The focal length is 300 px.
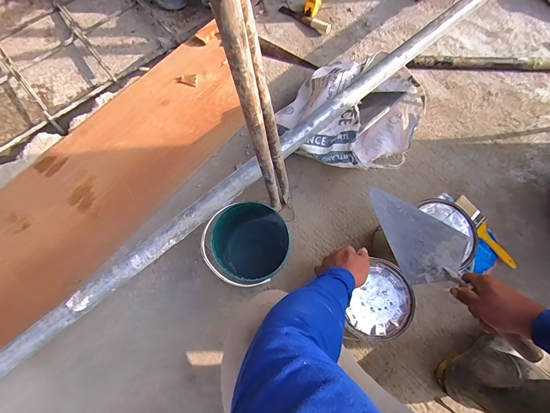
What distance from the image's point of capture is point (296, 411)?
19.9 cm

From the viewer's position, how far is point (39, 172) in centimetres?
88.0

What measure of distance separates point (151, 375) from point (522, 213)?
1.111 metres

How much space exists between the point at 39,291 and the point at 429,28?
1.216 metres

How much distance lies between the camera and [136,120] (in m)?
0.921

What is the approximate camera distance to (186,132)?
2.994 ft

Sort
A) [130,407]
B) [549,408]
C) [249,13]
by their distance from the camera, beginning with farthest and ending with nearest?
[130,407]
[549,408]
[249,13]

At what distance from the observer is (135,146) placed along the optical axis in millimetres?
898

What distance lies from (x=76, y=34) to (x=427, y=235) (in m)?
1.405

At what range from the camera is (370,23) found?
3.209 feet

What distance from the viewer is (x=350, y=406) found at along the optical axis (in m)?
0.210

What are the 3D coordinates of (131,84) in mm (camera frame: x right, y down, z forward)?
(-466, -396, 960)

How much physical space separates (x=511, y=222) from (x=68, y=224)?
49.57 inches

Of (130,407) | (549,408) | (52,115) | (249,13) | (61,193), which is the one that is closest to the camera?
(249,13)

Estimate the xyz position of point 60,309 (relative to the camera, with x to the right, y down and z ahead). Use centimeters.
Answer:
(-42.8, 20.4, 58.8)

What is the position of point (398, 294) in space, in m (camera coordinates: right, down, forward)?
(0.254, 0.179, 0.606)

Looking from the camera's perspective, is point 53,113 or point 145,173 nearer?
point 145,173

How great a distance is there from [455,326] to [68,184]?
1.139 meters

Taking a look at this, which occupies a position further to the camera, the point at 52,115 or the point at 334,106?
the point at 52,115

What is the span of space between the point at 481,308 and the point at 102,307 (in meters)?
0.851

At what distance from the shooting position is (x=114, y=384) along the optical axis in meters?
0.728

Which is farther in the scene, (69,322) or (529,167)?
(529,167)

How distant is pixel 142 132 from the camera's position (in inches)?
35.81
